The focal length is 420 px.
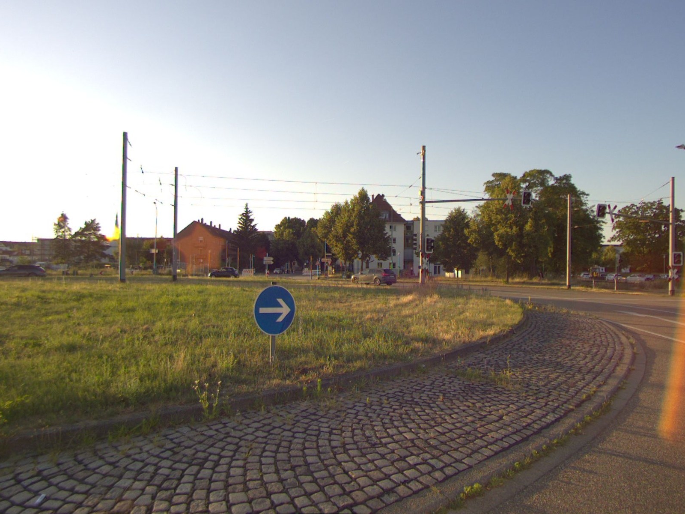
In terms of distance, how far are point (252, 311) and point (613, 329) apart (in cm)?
892

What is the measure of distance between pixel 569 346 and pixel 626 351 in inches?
36.3

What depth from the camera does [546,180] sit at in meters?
51.1

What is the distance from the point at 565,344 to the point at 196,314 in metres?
7.15

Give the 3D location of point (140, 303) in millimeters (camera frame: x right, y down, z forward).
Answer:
(-4818, 1065, 9823)

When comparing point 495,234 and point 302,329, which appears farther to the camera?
point 495,234

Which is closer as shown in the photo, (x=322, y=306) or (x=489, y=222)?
(x=322, y=306)

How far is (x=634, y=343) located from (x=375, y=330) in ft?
17.7

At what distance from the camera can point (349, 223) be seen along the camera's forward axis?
57.1 metres

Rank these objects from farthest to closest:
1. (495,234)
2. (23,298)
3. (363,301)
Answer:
(495,234), (363,301), (23,298)

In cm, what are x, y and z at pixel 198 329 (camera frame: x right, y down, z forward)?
(-242, 116, 694)

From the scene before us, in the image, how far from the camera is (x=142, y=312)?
857cm

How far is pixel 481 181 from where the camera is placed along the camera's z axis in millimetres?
56013

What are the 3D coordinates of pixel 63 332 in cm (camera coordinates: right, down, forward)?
(-430, 111, 628)

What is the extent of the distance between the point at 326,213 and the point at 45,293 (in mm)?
57913

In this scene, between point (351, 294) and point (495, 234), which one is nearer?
point (351, 294)

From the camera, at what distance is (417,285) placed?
22.2m

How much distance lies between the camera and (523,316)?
456 inches

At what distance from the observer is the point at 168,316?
8240mm

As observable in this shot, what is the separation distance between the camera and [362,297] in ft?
49.0

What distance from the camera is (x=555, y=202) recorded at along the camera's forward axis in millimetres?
53121

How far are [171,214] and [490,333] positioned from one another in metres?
29.8

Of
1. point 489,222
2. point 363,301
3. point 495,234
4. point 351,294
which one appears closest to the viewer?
point 363,301
